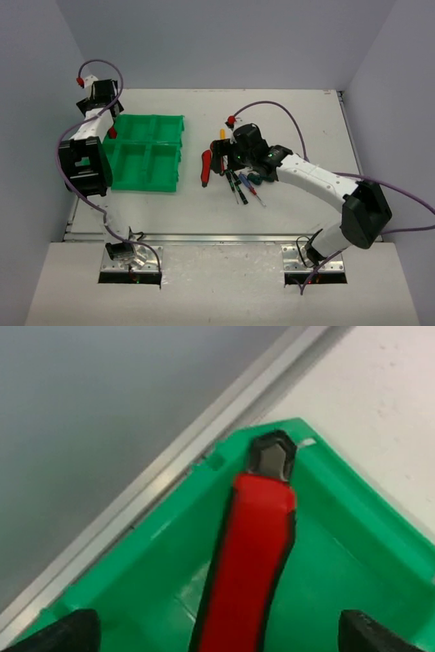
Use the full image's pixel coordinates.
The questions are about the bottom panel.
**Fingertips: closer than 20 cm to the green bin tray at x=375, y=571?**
Yes.

